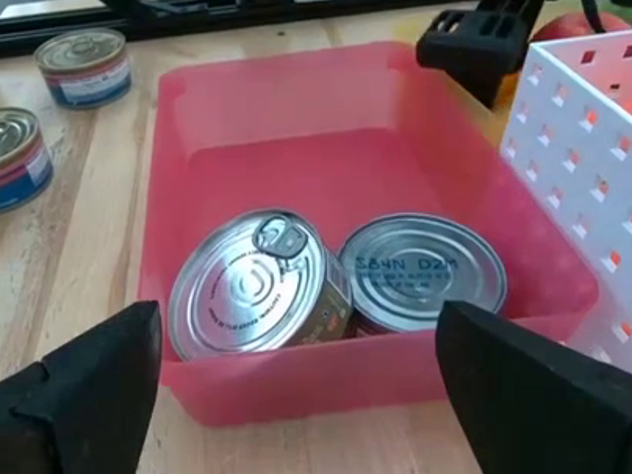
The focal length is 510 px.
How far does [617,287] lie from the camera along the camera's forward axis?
210 millimetres

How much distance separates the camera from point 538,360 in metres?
0.08

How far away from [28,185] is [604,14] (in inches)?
17.93

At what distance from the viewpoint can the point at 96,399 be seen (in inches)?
2.66

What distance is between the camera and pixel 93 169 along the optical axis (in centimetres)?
39.3

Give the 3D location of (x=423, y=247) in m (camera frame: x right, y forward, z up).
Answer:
(0.055, 0.276, -0.006)

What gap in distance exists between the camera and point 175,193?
31.9 cm

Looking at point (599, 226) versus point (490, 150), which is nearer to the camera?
point (599, 226)

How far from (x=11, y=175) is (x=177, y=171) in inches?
5.01

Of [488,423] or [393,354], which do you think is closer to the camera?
[488,423]

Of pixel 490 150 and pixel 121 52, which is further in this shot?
pixel 121 52

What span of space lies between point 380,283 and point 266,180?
0.15 m

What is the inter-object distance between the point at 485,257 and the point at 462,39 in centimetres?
14.0

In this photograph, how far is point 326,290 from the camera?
224 mm

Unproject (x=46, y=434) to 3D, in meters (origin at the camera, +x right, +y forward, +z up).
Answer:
(-0.031, 0.055, -0.023)

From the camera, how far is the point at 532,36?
404 millimetres

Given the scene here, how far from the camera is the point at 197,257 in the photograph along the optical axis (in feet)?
0.85

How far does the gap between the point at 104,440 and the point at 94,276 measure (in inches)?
10.40

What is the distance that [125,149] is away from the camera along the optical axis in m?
0.41

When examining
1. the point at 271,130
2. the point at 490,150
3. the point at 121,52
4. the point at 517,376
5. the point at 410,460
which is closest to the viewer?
the point at 517,376

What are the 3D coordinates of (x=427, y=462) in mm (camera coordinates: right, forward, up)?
(49, 234, -101)

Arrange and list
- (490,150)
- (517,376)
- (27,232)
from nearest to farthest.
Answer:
(517,376) < (490,150) < (27,232)

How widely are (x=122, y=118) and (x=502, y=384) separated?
44.3 cm
